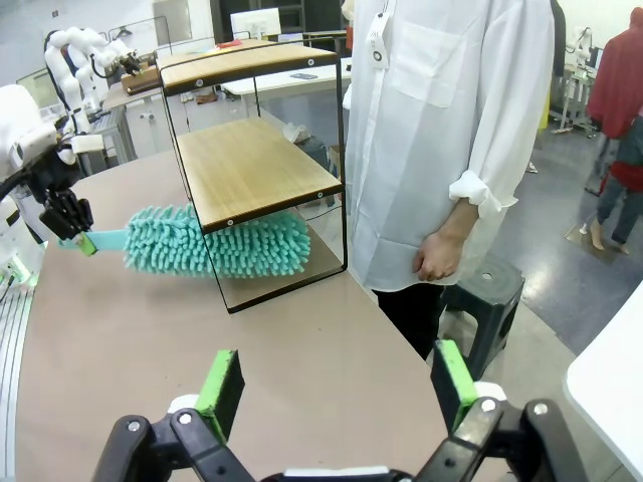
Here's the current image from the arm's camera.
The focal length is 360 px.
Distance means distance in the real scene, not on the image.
dist the spot at 581,149 to the spot at 189,244: 4.10 metres
measured distance the spot at 226,246 to the spot at 372,63: 0.40 metres
farther from lens, the spot at 200,122 or the spot at 62,121: the spot at 200,122
the spot at 226,246 camera range: 0.52 metres
the spot at 581,149 depth (from camera): 3.10 metres
direct distance the spot at 178,320–the spot at 62,121: 2.69 metres
